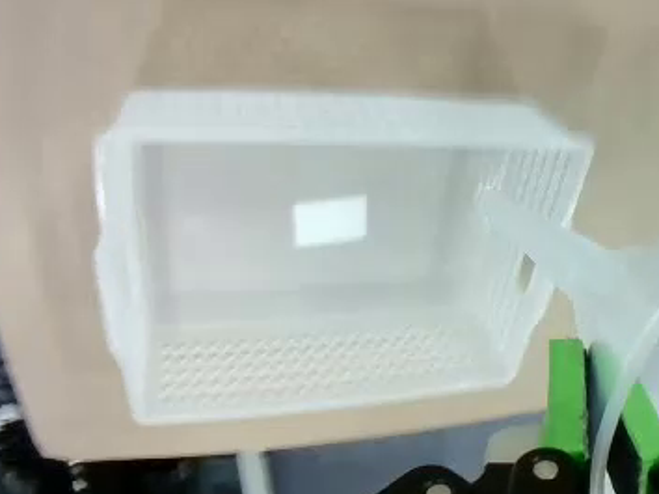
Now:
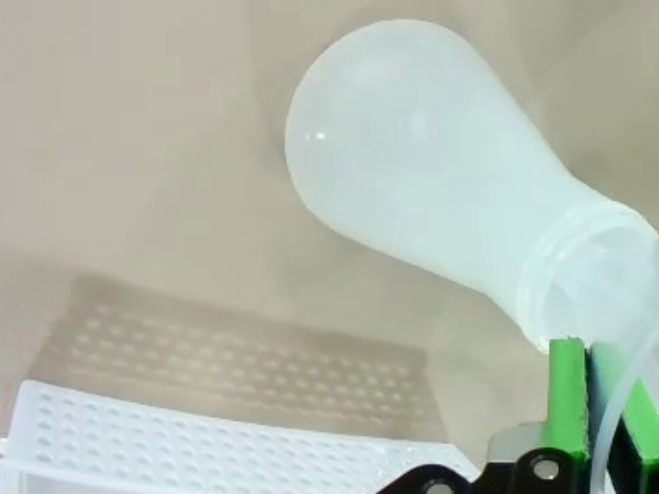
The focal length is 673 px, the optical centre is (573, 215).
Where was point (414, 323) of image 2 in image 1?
out of view
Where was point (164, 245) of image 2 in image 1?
out of view
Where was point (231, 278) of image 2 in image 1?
out of view
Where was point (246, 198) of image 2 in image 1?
out of view
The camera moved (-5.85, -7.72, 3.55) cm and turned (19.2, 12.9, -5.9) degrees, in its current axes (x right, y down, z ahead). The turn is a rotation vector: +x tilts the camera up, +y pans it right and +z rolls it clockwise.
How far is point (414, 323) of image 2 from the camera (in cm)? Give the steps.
Same point in image 1: out of view, so can't triangulate
Estimated depth: about 36.0 cm
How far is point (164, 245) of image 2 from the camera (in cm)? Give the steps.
Same point in image 1: out of view, so can't triangulate
Estimated depth: about 26.4 cm
